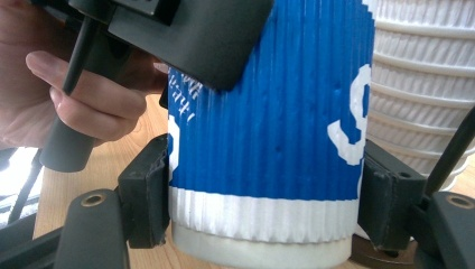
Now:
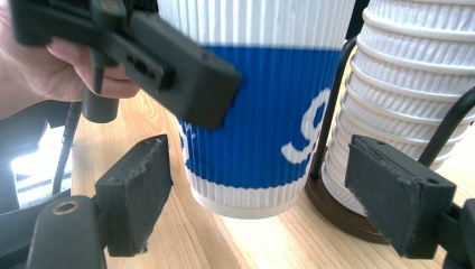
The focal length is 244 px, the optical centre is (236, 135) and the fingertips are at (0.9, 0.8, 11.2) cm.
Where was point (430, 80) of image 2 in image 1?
[442, 83]
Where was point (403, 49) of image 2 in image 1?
[410, 50]
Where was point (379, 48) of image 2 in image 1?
[382, 51]
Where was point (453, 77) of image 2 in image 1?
[467, 80]
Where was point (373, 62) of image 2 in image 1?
[376, 66]
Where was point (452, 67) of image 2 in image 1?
[465, 69]
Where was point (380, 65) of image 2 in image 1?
[384, 69]
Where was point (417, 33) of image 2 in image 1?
[426, 31]
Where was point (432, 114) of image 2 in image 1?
[445, 123]
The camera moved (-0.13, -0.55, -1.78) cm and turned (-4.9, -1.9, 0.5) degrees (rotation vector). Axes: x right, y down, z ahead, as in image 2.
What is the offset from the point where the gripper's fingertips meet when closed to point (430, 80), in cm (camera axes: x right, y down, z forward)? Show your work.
In image 1: (442, 83)
Lens distortion: small
Corrected for the turn = (442, 83) rotated by (4.9, 1.9, -0.5) degrees = (461, 57)
Parallax in x = 461 - 430 = 31 px
Pixels from centre = 461 - 236 = 225 px
Depth = (focal length · move right - pixels from centre · move ahead) / parallax = (244 · (-0.13) - 225 · (-1.78)) / 31 = (-31.72 - (-400.5)) / 31 = 368.78 / 31 = 11.9 cm
Right of the camera = (x - centre x) · depth / focal length = (430 - 236) · 11.9 / 244 = 9.5 cm
Down from the camera = (y - centre y) · depth / focal length = (80 - 135) · 11.9 / 244 = -2.7 cm
From the fingertips = (right, down, depth) - fingertips = (9.5, -2.7, 11.9) - (0.9, 0.8, 11.2) = (8.6, -3.5, 0.7) cm
Between the fingers? no
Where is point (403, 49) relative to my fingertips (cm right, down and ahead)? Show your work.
In image 1: (410, 50)
Lens distortion: small
Corrected for the turn = (410, 50) rotated by (4.9, 1.9, -0.5) degrees = (428, 22)
Parallax in y = 22 - 49 = -27 px
Pixels from centre = 22 - 135 = -113 px
Depth = (focal length · move down - pixels from centre · move ahead) / parallax = (244 · (-0.55) - (-113) · (-1.78)) / (-27) = (-134.2 - 201.14) / (-27) = -335.34 / (-27) = 12.4 cm
Right of the camera = (x - centre x) · depth / focal length = (403 - 236) · 12.4 / 244 = 8.5 cm
Down from the camera = (y - centre y) · depth / focal length = (49 - 135) · 12.4 / 244 = -4.4 cm
From the fingertips = (right, down, depth) - fingertips = (8.5, -4.4, 12.4) - (0.9, 0.8, 11.2) = (7.6, -5.2, 1.2) cm
Between the fingers? no
